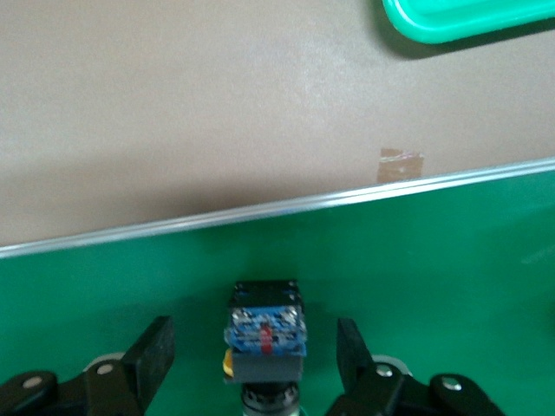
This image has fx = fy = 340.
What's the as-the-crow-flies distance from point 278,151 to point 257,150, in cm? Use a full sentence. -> Point 257,150 lies at a distance from point 278,151 of about 1.4 centimeters.
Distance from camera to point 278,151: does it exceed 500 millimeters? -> No
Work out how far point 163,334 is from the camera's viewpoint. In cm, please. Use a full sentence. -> In this image, the depth of point 163,334 is roughly 14.2 centimeters.
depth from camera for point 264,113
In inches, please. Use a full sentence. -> Point 264,113 has a depth from the camera of 8.6 inches.
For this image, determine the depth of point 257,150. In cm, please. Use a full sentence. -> Point 257,150 lies at roughly 22.4 centimeters from the camera.
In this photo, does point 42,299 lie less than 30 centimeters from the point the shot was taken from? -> Yes
